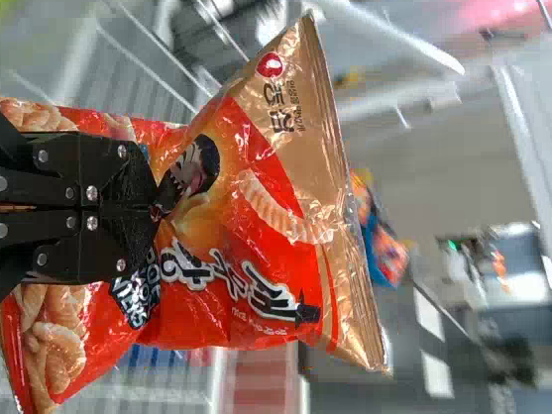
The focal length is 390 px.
> For this image, is the spot at pixel (401, 178) less than 0.7 m away from the camera?
No
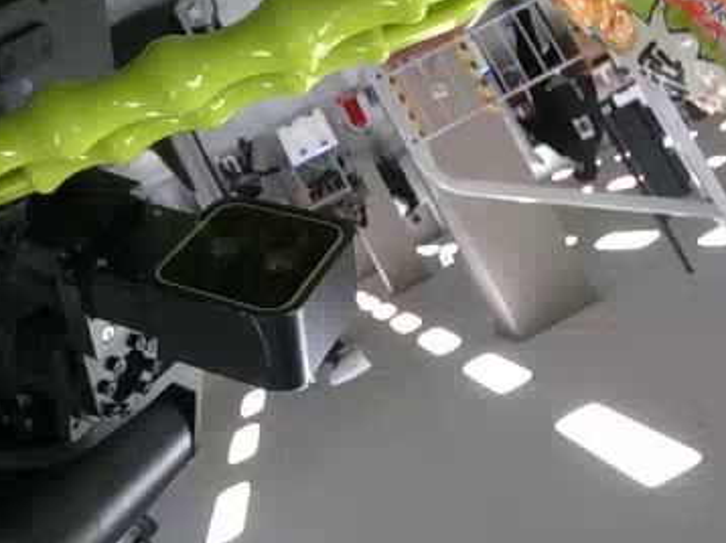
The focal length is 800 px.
> For this image, is the spot at pixel (11, 65) less than 0.3 m away from the camera?
Yes
